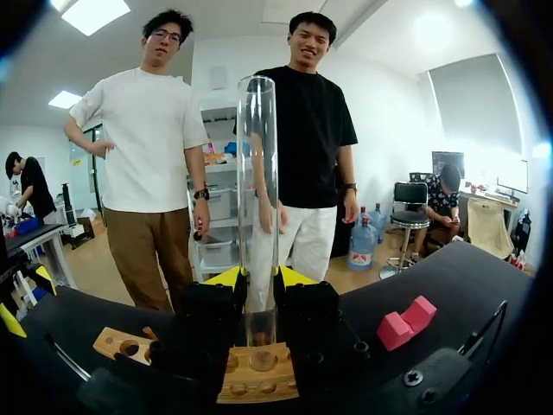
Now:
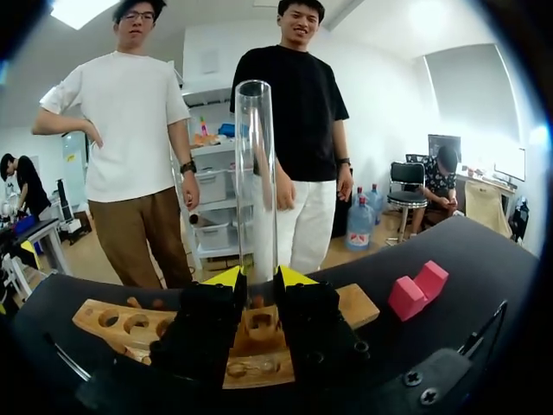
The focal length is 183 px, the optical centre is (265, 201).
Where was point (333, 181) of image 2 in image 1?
[334, 208]
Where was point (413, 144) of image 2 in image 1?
[417, 162]
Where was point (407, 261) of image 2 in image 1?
[399, 293]
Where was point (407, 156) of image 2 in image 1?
[411, 174]
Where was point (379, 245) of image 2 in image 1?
[381, 264]
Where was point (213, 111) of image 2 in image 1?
[220, 128]
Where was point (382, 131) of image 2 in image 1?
[386, 150]
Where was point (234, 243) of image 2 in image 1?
[237, 260]
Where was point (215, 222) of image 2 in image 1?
[219, 239]
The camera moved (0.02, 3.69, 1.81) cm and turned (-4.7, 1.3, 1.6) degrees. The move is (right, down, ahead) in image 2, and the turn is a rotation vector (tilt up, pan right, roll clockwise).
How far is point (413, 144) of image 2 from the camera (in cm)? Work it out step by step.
Same point in image 1: (417, 162)
Lens distortion: too large to triangulate
Estimated depth: about 184.4 cm
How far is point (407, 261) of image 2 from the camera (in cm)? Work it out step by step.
Same point in image 1: (399, 293)
Lens distortion: too large to triangulate
Estimated depth: about 23.0 cm
